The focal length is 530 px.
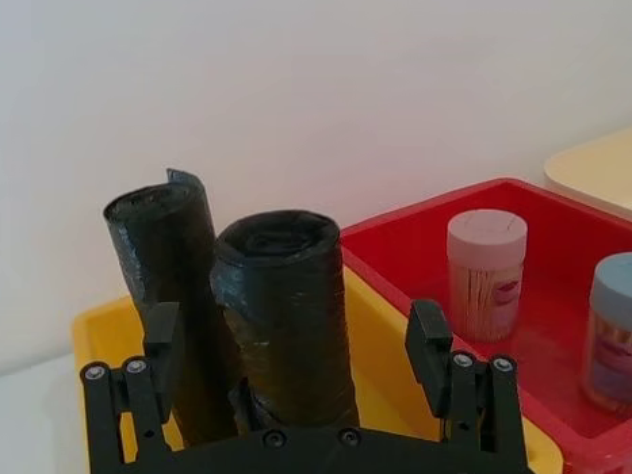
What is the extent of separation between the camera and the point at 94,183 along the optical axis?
0.394m

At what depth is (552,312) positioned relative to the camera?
42.4cm

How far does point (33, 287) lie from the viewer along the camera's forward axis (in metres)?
0.410

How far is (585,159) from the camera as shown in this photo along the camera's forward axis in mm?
545

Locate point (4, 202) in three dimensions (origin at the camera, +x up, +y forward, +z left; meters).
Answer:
(0.025, 0.375, 0.225)

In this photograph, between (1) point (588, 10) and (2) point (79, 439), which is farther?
(1) point (588, 10)

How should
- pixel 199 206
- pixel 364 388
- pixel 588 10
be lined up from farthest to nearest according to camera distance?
pixel 588 10, pixel 364 388, pixel 199 206

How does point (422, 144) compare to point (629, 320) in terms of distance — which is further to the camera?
point (422, 144)

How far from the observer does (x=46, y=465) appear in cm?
34.0

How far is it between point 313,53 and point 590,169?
31.1cm

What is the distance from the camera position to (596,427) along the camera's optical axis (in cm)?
31.5

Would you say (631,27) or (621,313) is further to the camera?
(631,27)

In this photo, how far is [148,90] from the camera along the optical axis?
0.379 m

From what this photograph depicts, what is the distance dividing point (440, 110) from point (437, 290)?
0.523ft

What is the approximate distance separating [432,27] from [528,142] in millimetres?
170

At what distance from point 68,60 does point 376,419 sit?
12.33 inches

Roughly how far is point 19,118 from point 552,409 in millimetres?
396

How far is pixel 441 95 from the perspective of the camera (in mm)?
480

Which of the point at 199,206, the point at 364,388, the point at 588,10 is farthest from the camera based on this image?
the point at 588,10

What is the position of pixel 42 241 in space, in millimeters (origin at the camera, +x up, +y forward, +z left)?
(-4, 399, 210)

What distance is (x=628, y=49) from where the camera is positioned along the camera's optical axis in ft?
1.854

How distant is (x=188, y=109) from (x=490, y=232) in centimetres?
23.5

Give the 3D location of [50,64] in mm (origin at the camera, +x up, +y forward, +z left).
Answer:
(113, 347, 175)
